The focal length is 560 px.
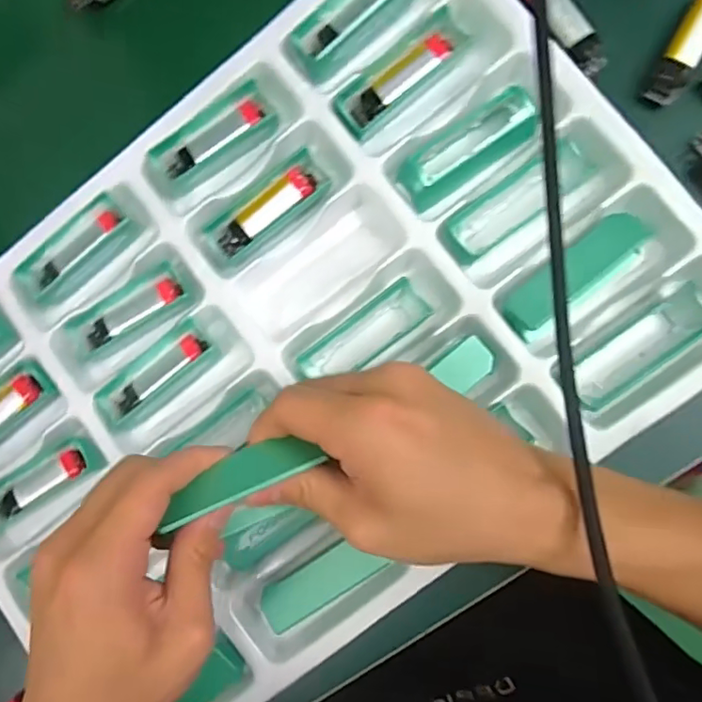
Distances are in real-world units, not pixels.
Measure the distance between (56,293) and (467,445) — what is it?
0.275m

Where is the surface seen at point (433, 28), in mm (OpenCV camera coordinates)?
(44, -180, 349)

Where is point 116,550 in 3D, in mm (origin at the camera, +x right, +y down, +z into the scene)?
(-85, 73, 188)

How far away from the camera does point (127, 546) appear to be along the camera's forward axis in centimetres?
19.2

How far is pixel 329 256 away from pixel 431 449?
0.185 meters

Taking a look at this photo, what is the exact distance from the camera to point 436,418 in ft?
0.688

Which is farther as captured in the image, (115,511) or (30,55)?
(30,55)

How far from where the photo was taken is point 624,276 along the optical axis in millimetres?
339

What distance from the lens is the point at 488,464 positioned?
210 millimetres

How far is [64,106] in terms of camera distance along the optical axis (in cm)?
92.6

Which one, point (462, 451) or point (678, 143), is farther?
point (678, 143)

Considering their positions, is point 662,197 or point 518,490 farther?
point 662,197

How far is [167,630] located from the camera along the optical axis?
0.648 ft

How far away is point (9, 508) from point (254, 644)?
0.584 ft

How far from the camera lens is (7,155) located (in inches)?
35.07

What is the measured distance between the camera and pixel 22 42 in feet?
2.763

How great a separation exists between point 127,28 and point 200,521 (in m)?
0.969

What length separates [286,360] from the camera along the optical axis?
0.331 m

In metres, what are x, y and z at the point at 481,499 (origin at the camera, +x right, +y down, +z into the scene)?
(0.046, 0.055, 0.204)

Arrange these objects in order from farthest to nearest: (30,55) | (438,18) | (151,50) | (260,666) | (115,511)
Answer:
(151,50), (30,55), (438,18), (260,666), (115,511)

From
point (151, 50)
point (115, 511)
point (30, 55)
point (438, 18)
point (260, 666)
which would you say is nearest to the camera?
point (115, 511)

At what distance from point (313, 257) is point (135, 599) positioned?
8.94 inches

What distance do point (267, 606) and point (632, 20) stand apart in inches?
15.73
